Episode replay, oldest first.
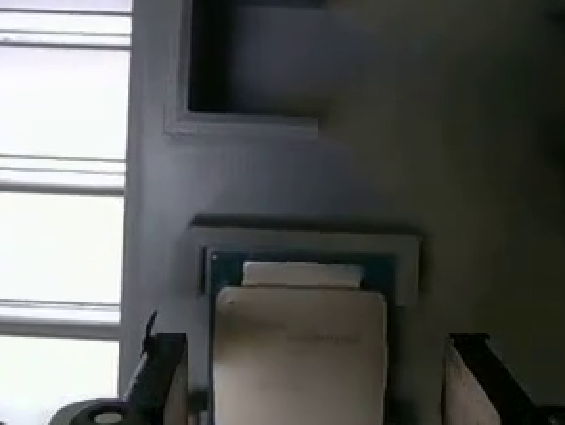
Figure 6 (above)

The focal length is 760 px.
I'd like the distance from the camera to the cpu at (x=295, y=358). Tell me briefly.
Estimated at 189 millimeters.

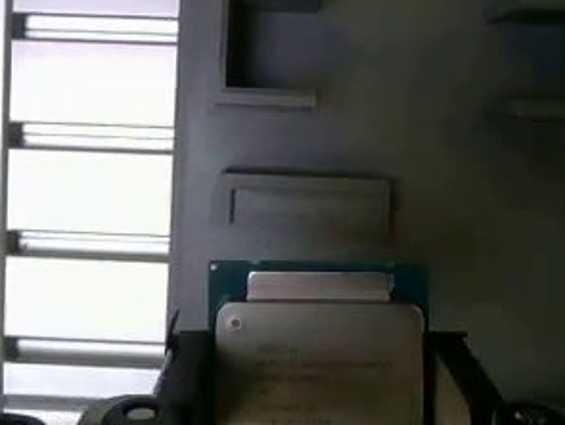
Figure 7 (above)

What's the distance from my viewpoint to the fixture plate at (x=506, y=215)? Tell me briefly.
Depth: 272 millimeters.

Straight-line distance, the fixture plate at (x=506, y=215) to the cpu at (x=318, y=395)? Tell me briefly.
The distance is about 139 millimeters.

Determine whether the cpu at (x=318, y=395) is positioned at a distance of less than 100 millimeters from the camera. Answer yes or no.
no

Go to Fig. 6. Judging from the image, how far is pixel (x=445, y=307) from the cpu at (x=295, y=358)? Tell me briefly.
Around 43 millimeters.

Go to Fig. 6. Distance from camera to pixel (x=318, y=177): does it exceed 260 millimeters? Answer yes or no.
no

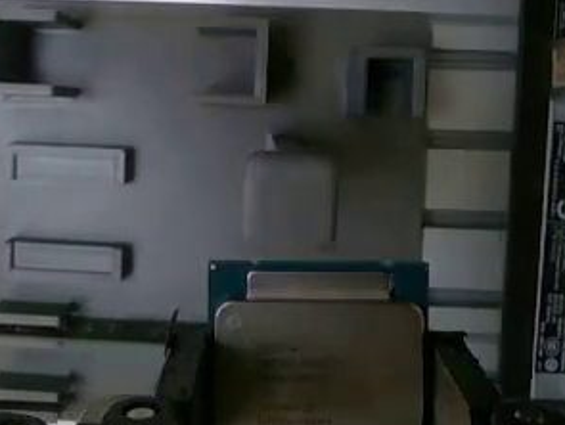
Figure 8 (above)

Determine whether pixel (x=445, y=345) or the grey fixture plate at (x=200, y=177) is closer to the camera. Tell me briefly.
The closer one is pixel (x=445, y=345).

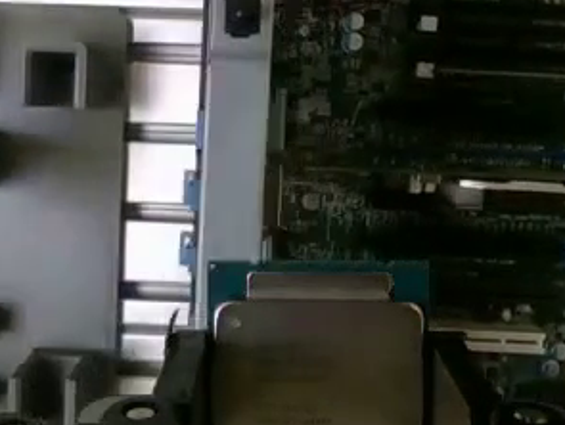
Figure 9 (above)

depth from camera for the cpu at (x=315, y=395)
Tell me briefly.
Estimated at 160 millimeters.

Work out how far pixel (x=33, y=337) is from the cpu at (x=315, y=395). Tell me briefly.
My estimate is 257 millimeters.

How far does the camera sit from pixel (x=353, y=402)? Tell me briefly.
I'd estimate 161 millimeters.

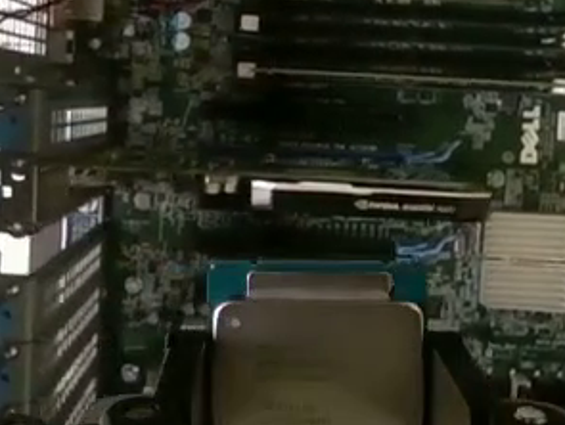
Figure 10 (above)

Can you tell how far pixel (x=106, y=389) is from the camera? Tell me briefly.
Pixel (x=106, y=389) sits about 360 millimeters away.

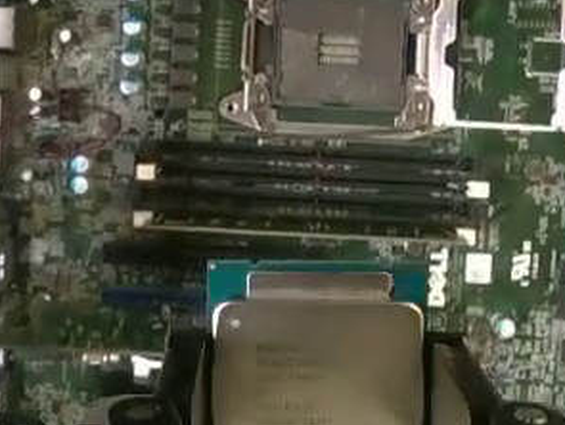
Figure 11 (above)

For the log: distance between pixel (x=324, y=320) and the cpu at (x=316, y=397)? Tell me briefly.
Estimated: 15 millimeters.

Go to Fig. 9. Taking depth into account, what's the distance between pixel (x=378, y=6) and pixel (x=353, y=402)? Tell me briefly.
Around 226 millimeters, point to point.

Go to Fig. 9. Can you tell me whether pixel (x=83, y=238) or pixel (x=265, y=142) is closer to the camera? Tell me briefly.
Pixel (x=265, y=142) is closest.

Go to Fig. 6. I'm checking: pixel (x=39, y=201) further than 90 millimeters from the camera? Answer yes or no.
yes

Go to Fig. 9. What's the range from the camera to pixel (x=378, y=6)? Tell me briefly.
Around 341 millimeters.

